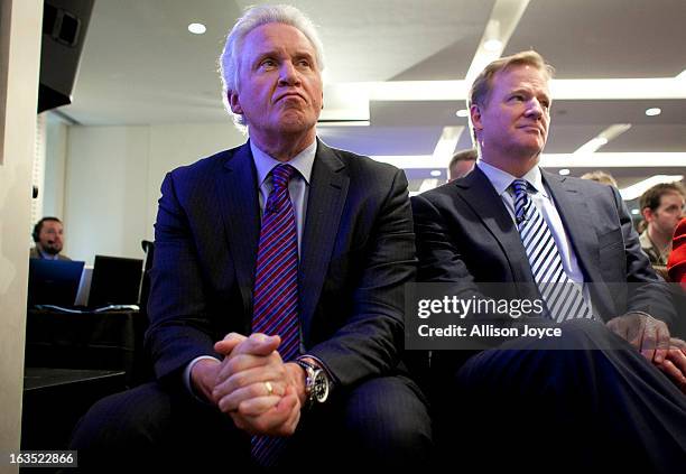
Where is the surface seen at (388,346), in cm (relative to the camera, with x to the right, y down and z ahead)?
(9, 22, 113)

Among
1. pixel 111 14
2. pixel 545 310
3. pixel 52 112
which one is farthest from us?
pixel 52 112

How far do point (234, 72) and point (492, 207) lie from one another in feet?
2.47

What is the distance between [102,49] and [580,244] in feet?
17.2

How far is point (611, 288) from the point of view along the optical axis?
1.46 metres

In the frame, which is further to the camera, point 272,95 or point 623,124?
point 623,124

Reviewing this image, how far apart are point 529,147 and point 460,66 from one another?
4403mm

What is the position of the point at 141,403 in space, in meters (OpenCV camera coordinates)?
(-0.34, 0.28, 0.98)

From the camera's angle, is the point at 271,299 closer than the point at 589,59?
Yes

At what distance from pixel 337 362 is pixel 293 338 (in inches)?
5.8

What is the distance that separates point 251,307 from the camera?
116cm

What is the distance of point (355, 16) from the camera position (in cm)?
466

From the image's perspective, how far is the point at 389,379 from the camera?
1.08 m

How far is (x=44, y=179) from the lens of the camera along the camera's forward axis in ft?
25.2

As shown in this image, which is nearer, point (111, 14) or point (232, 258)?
point (232, 258)

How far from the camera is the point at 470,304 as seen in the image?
4.30 feet

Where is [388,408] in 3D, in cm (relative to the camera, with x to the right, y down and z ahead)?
(7, 28, 94)

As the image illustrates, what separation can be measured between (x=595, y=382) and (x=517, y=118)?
36.6 inches

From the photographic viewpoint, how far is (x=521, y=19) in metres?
4.70

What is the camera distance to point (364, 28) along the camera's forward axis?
489 cm

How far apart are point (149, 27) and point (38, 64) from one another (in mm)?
3959

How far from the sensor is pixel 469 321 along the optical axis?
4.26 feet

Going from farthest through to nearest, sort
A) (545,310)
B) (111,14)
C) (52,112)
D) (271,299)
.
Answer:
(52,112)
(111,14)
(545,310)
(271,299)
